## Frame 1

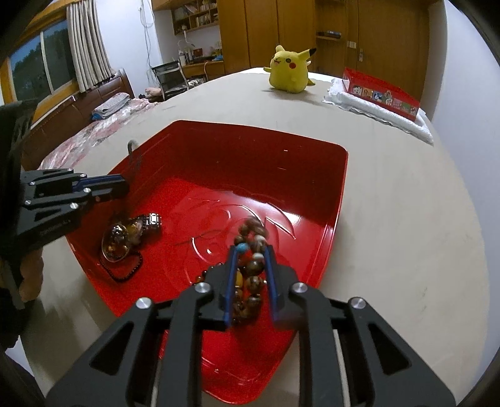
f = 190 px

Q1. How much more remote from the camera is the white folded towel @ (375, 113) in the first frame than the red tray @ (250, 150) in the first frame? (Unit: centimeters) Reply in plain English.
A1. It's 15.2 cm deeper.

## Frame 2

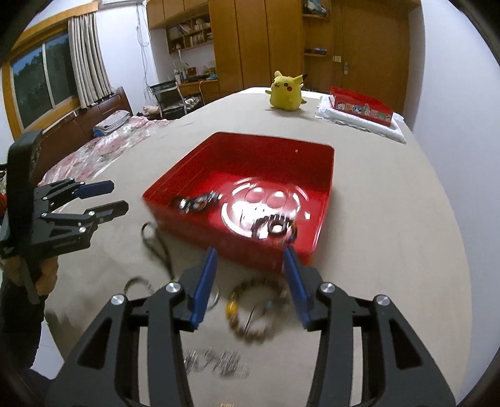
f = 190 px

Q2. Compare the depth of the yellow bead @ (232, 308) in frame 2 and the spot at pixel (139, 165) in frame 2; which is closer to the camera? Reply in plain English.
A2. The yellow bead @ (232, 308) in frame 2 is closer.

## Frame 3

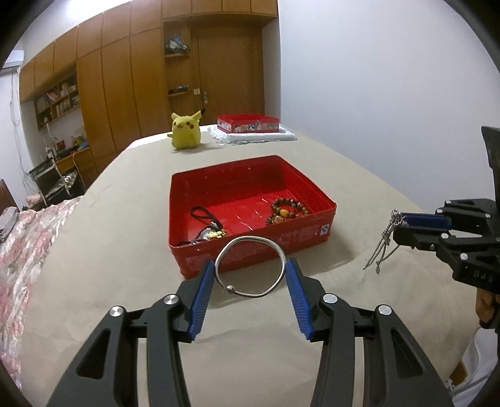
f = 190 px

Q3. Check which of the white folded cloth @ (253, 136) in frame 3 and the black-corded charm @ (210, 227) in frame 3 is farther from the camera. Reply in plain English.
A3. It would be the white folded cloth.

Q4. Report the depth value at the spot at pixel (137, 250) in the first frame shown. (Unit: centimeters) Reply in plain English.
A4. I'd estimate 19.3 cm.

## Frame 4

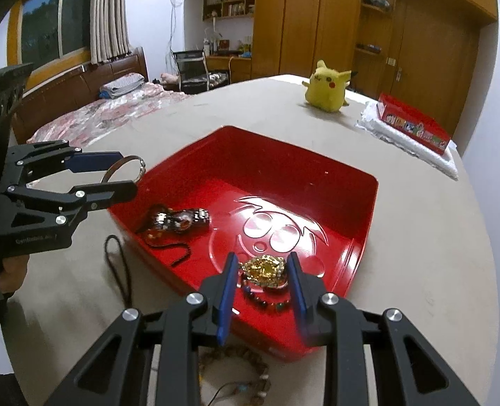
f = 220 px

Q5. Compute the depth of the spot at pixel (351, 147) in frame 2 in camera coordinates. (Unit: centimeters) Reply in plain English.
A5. Roughly 45.1 cm from the viewpoint.

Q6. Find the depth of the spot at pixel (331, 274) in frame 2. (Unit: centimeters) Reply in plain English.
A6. The depth is 21.6 cm.

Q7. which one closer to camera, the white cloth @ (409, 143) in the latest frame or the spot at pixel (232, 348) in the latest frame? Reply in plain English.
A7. The spot at pixel (232, 348) in the latest frame is nearer the lens.

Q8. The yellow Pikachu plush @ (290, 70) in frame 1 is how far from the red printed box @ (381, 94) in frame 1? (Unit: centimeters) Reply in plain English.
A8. 27.7 cm

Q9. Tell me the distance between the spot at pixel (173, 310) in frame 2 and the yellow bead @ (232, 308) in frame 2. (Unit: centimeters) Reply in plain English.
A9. Around 14.4 cm.

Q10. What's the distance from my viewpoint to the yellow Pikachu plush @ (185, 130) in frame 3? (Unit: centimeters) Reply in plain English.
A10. Its depth is about 67.6 cm.

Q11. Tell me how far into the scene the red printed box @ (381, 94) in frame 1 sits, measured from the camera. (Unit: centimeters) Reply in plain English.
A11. It's roughly 38.8 cm from the lens.

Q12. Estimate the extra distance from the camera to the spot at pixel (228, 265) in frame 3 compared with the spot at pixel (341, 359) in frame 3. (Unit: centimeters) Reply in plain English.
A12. Roughly 21.5 cm.

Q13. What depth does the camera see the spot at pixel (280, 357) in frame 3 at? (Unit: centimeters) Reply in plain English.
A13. Approximately 16.4 cm.

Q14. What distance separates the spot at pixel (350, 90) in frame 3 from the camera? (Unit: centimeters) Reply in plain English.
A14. Depth: 101.2 cm.

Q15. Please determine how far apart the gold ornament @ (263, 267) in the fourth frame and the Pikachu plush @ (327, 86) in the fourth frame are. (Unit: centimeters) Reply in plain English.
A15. Somewhere around 60.2 cm.

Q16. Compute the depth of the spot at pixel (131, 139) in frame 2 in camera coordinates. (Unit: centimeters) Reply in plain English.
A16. Roughly 156.8 cm.

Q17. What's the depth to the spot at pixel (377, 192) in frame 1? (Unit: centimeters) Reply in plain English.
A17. Maybe 22.6 cm.

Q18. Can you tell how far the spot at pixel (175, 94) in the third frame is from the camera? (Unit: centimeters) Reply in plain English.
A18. Looks like 175.4 cm.

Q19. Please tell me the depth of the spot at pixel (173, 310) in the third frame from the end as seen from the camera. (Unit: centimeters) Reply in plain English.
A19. About 6.3 cm.

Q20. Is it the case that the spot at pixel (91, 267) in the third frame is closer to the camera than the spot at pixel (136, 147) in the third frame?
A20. yes

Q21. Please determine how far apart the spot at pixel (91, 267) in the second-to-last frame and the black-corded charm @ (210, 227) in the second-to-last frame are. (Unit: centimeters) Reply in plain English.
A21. It's about 24.9 cm.

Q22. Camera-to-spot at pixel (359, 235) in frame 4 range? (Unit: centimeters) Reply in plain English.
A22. It's 21.5 cm away.

